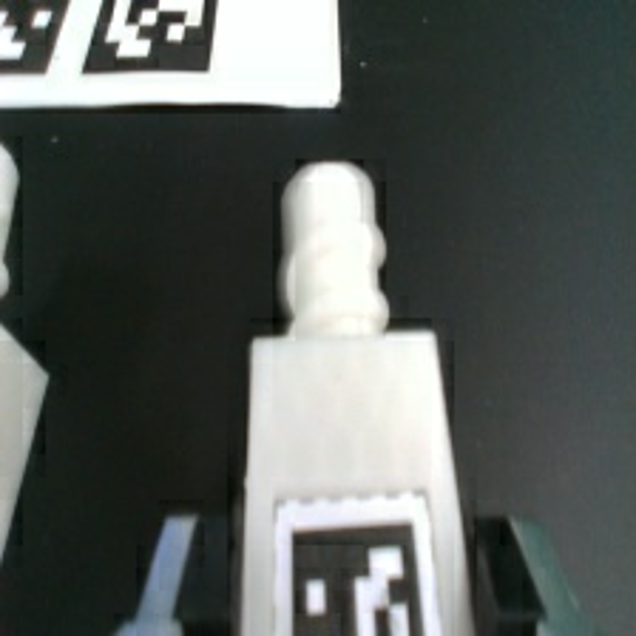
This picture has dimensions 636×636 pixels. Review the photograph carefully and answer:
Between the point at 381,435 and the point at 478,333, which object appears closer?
the point at 381,435

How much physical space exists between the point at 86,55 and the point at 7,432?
101mm

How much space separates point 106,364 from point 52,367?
1.4 cm

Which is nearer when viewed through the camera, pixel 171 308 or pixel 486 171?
pixel 171 308

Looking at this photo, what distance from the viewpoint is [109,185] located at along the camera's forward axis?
147 millimetres

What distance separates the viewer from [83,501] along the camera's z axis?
0.11m

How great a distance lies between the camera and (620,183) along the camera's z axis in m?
0.15

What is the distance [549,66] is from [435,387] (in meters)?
0.14

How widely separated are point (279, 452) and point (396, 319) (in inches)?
2.71

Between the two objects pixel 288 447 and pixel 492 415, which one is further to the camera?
pixel 492 415

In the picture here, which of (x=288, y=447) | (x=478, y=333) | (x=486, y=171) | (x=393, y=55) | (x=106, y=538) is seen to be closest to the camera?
(x=288, y=447)

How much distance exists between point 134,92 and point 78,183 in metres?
0.03

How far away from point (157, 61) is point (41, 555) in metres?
0.11

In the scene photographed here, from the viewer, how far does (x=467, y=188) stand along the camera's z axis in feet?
0.49

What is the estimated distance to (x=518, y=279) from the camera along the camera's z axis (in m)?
0.14

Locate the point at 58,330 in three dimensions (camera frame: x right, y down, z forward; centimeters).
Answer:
(-7.3, 0.3, 12.5)

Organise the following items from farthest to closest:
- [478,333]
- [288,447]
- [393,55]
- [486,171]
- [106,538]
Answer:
[393,55] > [486,171] > [478,333] > [106,538] > [288,447]

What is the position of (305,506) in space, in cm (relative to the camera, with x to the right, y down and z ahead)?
(-0.2, 1.6, 6.4)

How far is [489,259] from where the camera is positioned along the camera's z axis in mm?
139

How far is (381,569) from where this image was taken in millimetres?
60

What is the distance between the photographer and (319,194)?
0.309 feet

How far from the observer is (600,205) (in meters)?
0.15

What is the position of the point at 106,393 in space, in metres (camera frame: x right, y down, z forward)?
(-0.057, 0.012, 0.118)
